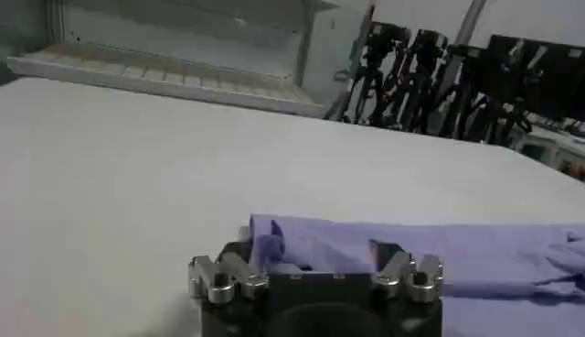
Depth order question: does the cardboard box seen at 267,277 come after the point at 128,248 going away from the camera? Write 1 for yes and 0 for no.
Cardboard box not visible.

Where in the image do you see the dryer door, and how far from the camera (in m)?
Not found.

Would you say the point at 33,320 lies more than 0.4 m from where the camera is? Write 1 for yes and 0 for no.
0

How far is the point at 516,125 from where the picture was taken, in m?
1.453

